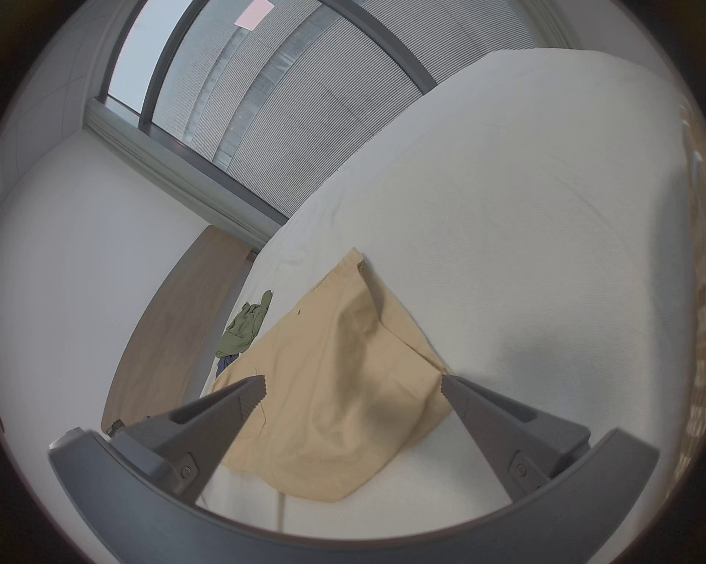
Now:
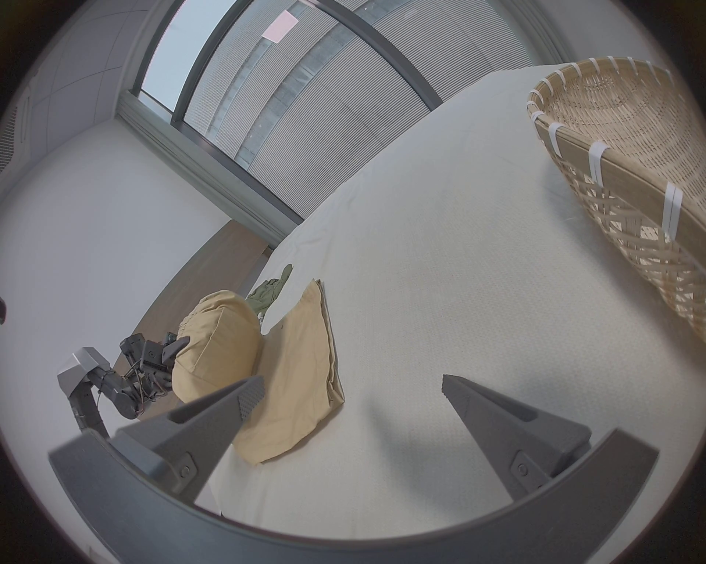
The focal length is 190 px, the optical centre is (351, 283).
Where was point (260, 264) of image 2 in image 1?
[243, 273]
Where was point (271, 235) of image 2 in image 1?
[253, 238]
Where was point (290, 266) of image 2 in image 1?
[270, 292]
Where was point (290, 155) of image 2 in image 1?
[269, 149]
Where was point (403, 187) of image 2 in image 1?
[408, 209]
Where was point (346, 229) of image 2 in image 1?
[330, 262]
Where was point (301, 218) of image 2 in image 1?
[285, 217]
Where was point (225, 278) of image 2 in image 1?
[207, 292]
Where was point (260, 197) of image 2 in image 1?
[239, 198]
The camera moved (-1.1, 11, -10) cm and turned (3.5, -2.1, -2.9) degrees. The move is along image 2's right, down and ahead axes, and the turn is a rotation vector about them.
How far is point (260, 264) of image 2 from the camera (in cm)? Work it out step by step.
In image 1: (243, 273)
Lens distortion: too large to triangulate
Depth ≈ 142.8 cm
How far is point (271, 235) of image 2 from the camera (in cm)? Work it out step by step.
In image 1: (253, 238)
Lens distortion: too large to triangulate
Depth ≈ 154.2 cm
